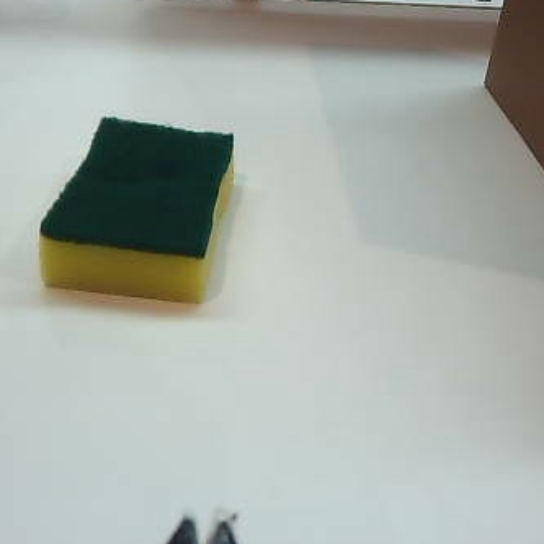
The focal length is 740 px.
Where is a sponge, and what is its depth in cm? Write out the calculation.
Pixel: (128, 227)
Edge pixels: (58, 198), (217, 221)
Span in pixels = √((217 − 58)² + (221 − 198)²) = 161 px
Actual span ≈ 7.0 cm
Depth = focal length × actual span ÷ span in pixels = 740 × 7.0 ÷ 161 = 32.2 cm
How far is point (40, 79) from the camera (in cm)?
48.4
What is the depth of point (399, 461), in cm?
26.3
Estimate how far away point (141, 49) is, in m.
0.534
